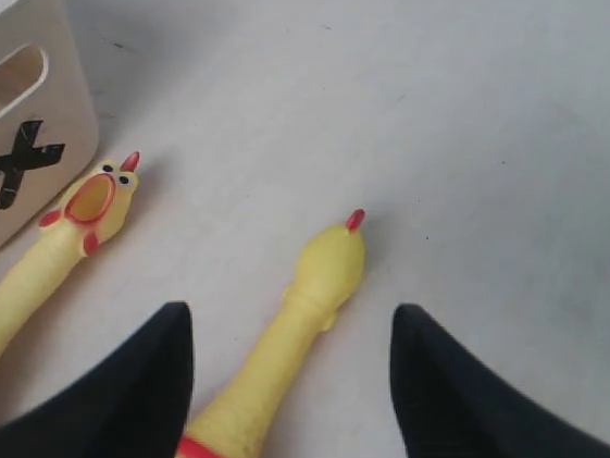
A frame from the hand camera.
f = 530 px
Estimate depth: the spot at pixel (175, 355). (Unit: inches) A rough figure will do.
4 inches
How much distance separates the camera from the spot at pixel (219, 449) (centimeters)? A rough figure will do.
23 centimeters
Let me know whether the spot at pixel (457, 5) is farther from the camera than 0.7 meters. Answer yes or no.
No
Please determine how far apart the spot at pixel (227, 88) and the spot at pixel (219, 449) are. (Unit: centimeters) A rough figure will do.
28 centimeters
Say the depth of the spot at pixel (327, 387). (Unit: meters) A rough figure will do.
0.30 meters
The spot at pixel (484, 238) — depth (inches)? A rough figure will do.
14 inches
